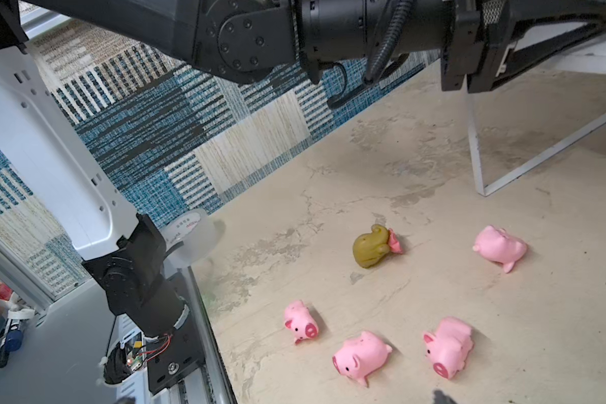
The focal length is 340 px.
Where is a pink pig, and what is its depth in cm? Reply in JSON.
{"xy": [361, 356], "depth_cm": 29.4}
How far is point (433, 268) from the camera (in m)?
0.362
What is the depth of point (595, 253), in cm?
30.0
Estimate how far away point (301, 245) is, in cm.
49.0
